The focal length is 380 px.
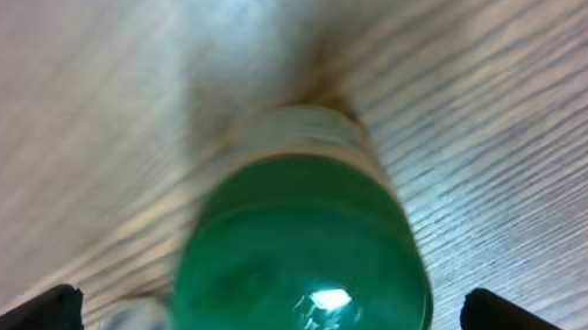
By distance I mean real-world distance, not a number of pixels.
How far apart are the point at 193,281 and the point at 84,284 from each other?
146 millimetres

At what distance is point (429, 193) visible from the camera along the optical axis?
174mm

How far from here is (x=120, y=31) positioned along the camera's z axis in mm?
151

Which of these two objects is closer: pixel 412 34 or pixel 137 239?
pixel 412 34

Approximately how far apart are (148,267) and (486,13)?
0.195m

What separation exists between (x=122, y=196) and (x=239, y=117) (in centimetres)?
7.2

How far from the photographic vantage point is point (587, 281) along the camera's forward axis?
0.189m

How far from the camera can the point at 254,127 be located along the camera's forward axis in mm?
161

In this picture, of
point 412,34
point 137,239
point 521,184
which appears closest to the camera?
point 412,34

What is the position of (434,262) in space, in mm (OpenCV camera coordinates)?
(70, 48, 188)

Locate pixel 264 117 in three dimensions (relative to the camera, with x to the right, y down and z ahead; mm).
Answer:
(-13, -20, 161)

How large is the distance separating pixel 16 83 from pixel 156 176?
0.237 ft

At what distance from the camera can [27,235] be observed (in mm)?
193

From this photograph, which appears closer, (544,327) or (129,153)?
(544,327)

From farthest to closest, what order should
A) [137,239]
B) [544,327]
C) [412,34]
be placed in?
[137,239] > [412,34] > [544,327]

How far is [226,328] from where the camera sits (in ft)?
0.315

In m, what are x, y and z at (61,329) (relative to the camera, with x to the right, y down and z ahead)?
(-0.054, 0.038, 0.084)

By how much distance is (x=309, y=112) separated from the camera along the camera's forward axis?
0.501 feet

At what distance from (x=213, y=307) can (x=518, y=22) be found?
148 mm

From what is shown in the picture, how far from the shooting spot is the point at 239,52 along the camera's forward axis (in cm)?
15.3

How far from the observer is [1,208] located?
7.35 inches

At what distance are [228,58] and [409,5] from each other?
0.073 metres
